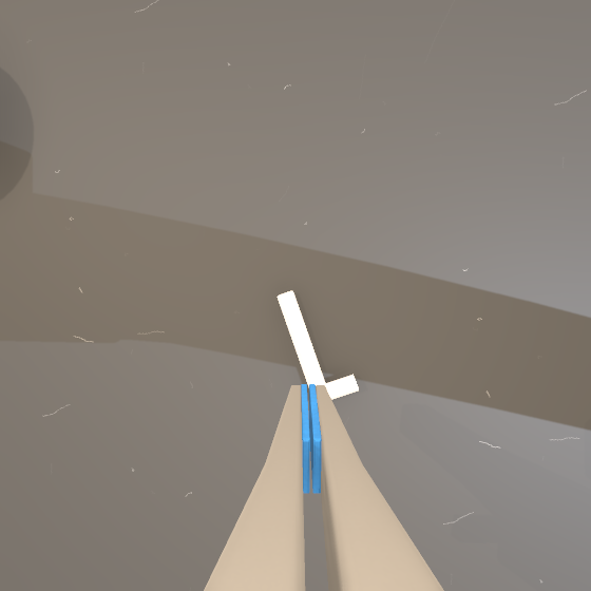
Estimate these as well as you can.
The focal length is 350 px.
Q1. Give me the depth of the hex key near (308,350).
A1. Approximately 0.184 meters.

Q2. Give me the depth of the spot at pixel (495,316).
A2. Approximately 0.188 meters.

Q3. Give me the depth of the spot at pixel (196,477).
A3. Approximately 0.197 meters.

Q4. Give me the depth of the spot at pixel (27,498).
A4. Approximately 0.201 meters.

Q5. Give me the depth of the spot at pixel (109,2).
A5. Approximately 0.194 meters.

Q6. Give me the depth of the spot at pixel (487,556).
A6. Approximately 0.190 meters.

